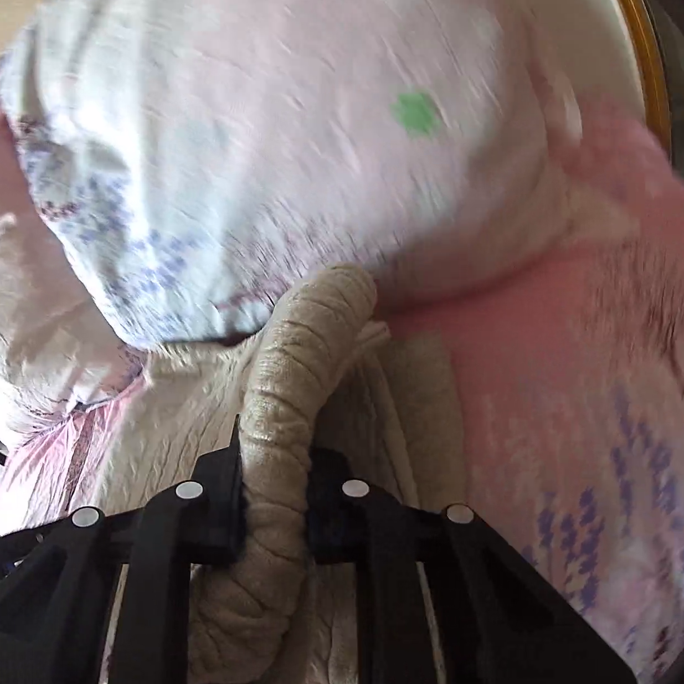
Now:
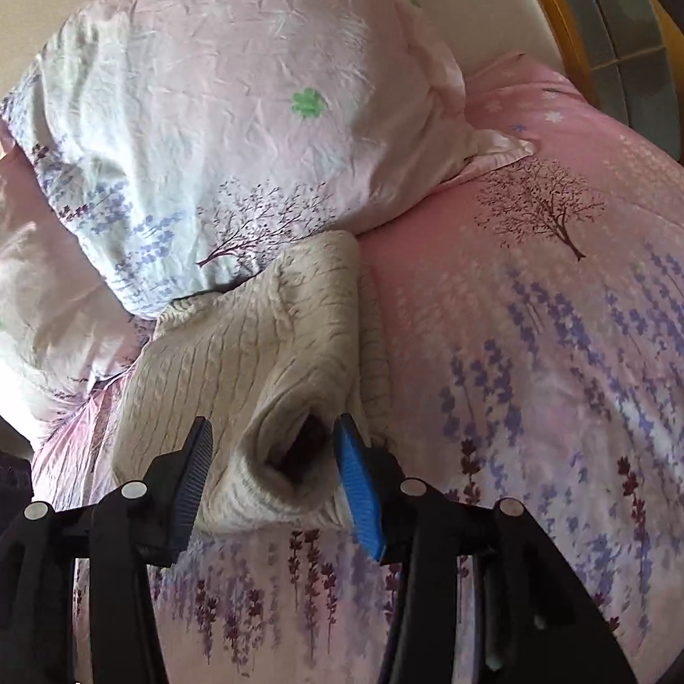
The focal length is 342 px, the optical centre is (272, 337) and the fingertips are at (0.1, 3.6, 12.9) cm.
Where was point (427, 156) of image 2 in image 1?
[535, 217]
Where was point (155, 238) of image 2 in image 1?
[161, 262]
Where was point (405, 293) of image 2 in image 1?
[493, 404]
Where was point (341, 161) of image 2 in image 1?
[446, 208]
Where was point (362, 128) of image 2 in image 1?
[481, 168]
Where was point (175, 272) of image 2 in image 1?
[183, 310]
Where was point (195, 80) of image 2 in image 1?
[250, 46]
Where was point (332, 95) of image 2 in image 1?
[452, 110]
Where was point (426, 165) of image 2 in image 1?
[533, 230]
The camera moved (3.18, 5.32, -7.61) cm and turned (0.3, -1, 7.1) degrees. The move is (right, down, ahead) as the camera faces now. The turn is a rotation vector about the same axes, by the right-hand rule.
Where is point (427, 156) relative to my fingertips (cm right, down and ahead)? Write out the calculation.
Same point in image 1: (535, 217)
Lens distortion: too large to triangulate
Depth by eye: about 23.3 cm
Right of the camera: about 12.8 cm
Down from the camera: about -15.0 cm
Offset = (right, down, depth) - fingertips = (12.8, -15.0, 23.3) - (0.1, 3.6, 12.9) = (12.7, -18.6, 10.4) cm
Between the fingers? no
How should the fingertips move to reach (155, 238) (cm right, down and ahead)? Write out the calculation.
Same point in image 1: (161, 262)
Lens distortion: too large to triangulate
Depth by eye: about 29.9 cm
Right of the camera: about -11.0 cm
Down from the camera: about -9.3 cm
Offset = (right, down, depth) - fingertips = (-11.0, -9.3, 29.9) - (0.1, 3.6, 12.9) = (-11.1, -12.9, 17.0) cm
Between the fingers? no
